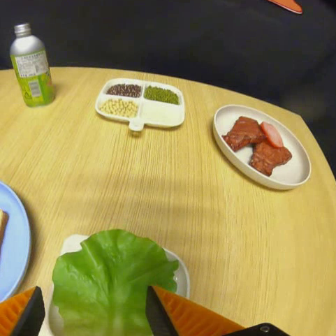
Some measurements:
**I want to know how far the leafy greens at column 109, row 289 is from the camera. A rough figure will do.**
127 mm.

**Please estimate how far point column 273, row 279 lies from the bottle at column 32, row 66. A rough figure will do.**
511 mm.

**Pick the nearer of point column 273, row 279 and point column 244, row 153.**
Point column 273, row 279.

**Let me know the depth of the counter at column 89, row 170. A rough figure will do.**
299 mm.

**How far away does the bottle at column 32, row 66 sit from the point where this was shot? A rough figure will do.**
303 mm.

